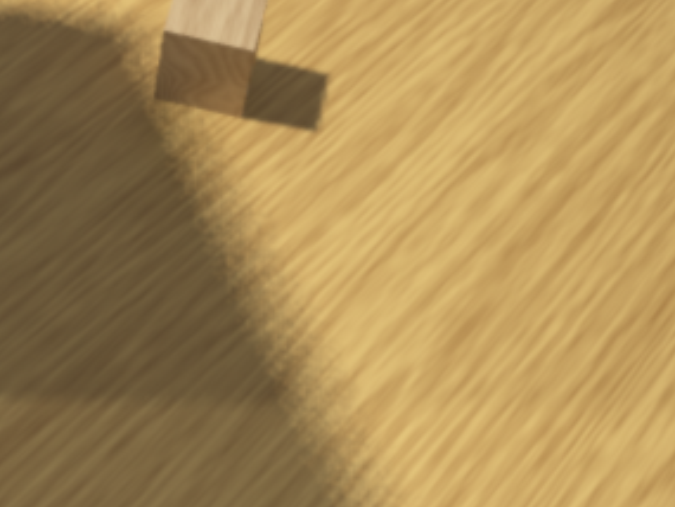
<question>Where along the depth axis is the spot at (95, 403), counting from the camera? Use a full sentence.</question>
<answer>The distance between the lens and the spot at (95, 403) is 57.3 centimeters.</answer>
<question>Where along the depth axis is the cube near (209, 46), counting from the camera? Use a full sentence.</question>
<answer>The distance between the lens and the cube near (209, 46) is 65.1 centimeters.</answer>
<question>Where along the depth axis is the spot at (107, 268), counting from the camera? Use a full sentence.</question>
<answer>The distance between the lens and the spot at (107, 268) is 61.2 centimeters.</answer>
<question>Where along the depth axis is the spot at (204, 5), counting from the camera? Use a full sentence.</question>
<answer>The distance between the lens and the spot at (204, 5) is 66.2 centimeters.</answer>
<question>Where along the depth axis is the spot at (72, 439), counting from the camera? Use a full sentence.</question>
<answer>The distance between the lens and the spot at (72, 439) is 56.3 centimeters.</answer>
<question>Where along the depth axis is the spot at (304, 335), counting from the camera? Use a full sentence.</question>
<answer>The distance between the lens and the spot at (304, 335) is 60.8 centimeters.</answer>
